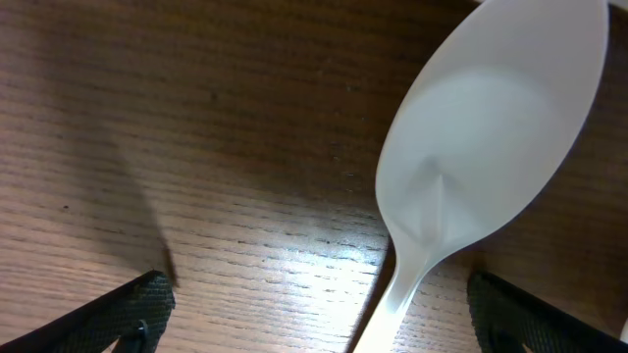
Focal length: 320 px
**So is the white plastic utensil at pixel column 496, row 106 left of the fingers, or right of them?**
Right!

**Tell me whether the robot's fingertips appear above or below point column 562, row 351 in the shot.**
In the shot, the robot's fingertips are above point column 562, row 351.

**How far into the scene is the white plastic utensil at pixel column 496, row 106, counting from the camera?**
About 0.069 m from the camera.

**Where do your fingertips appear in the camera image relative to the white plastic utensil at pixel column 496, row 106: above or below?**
In the camera image, the fingertips are below the white plastic utensil at pixel column 496, row 106.

